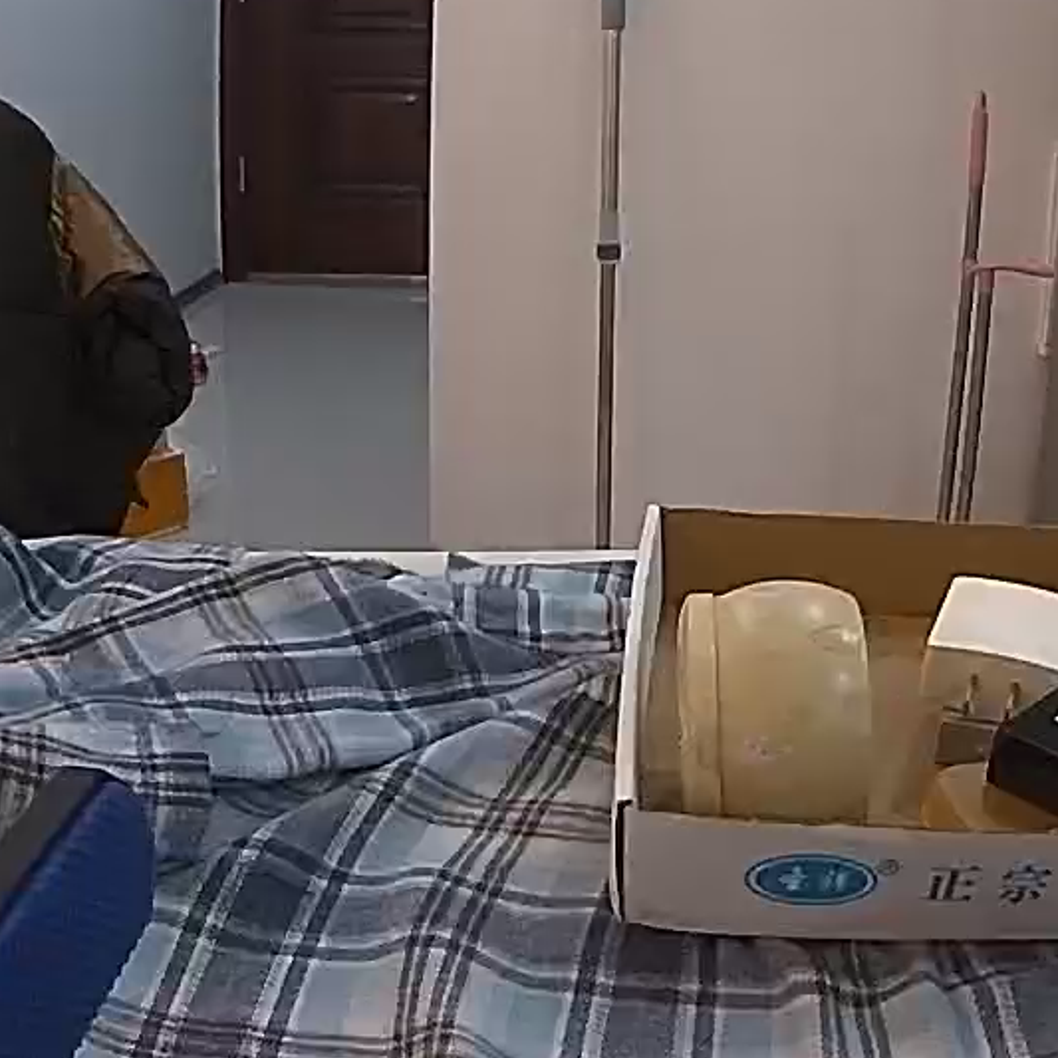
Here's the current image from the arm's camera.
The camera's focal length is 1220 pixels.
[request] In the camera view, does sliding the pale round jar toward the white plug mean moving it right or left?
1) left
2) right
[reply] 2
[request] Trading the positions of the white plug and the pale round jar, which of them, the white plug or the pale round jar, moves to the left?
1) the pale round jar
2) the white plug
[reply] 2
